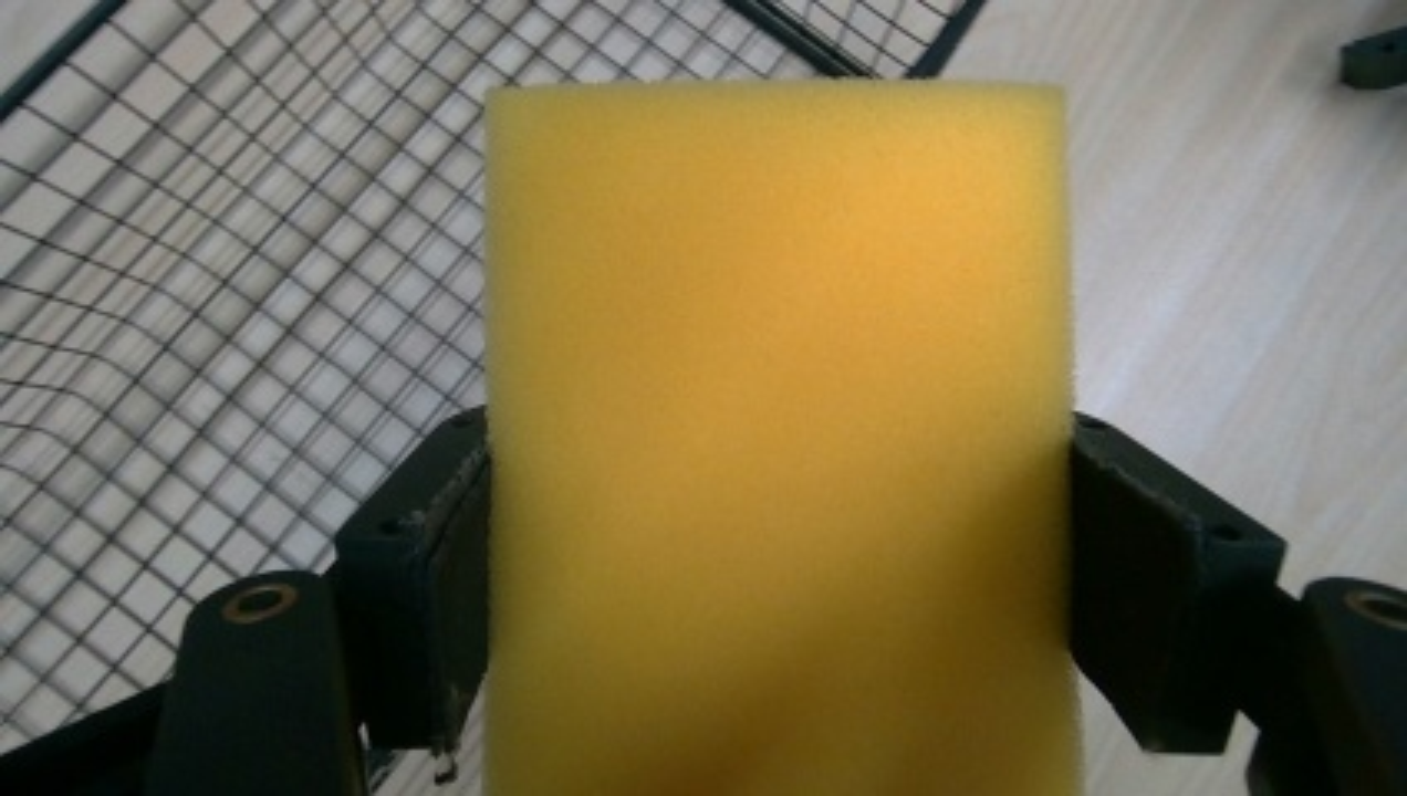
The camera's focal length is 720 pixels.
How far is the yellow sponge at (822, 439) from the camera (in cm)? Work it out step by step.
Real size: about 6.5 cm
Edges: (492, 439), (1066, 439)
Size in the image = 1066 - 492 = 574 px
Depth = focal length * real size / size in the image = 720 * 6.5 / 574 = 8.2 cm
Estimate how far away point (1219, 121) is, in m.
0.243
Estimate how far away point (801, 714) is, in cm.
7.8
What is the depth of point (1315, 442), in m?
0.230
